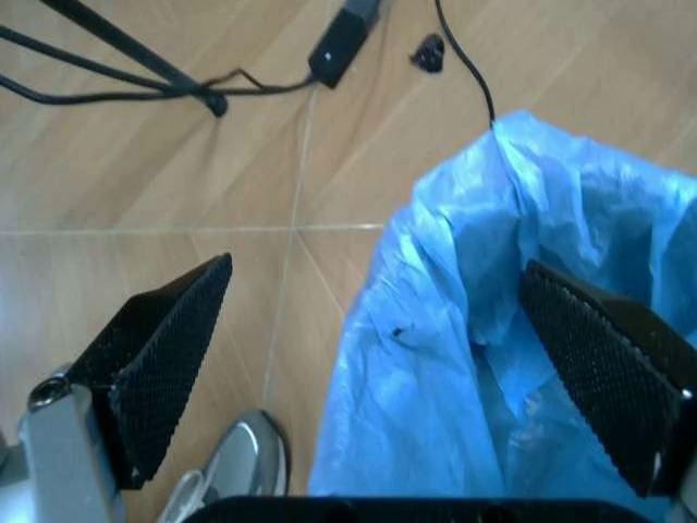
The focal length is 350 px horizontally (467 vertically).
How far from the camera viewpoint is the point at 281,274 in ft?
1.637

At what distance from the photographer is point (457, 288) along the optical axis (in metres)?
0.194

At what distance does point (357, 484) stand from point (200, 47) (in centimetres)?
75.0

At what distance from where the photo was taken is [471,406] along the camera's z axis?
0.229 m

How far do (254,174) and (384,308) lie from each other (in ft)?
1.441

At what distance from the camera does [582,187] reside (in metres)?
0.167

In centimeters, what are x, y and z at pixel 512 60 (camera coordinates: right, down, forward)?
(21.9, -19.9, 46.8)

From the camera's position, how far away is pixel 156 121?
27.59 inches

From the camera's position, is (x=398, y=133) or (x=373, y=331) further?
(x=398, y=133)

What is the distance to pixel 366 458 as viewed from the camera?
0.177 metres

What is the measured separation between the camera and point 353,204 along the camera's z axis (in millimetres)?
490

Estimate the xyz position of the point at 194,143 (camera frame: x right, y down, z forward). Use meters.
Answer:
(-0.284, -0.161, 0.642)

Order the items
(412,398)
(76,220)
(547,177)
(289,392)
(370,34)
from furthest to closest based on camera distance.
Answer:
(76,220), (370,34), (289,392), (412,398), (547,177)

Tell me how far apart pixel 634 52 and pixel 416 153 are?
10.44 inches

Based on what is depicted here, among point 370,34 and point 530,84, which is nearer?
point 530,84

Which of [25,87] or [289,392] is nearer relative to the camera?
[289,392]

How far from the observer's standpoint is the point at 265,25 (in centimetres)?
66.5

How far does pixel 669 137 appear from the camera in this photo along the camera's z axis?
1.244 ft

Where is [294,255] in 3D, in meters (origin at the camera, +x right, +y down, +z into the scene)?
(-0.077, -0.005, 0.499)

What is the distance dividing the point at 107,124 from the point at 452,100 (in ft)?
2.392

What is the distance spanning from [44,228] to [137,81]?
0.306 m

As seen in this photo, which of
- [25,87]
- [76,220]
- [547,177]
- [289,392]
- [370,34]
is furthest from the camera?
[25,87]

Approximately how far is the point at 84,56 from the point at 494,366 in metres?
1.089
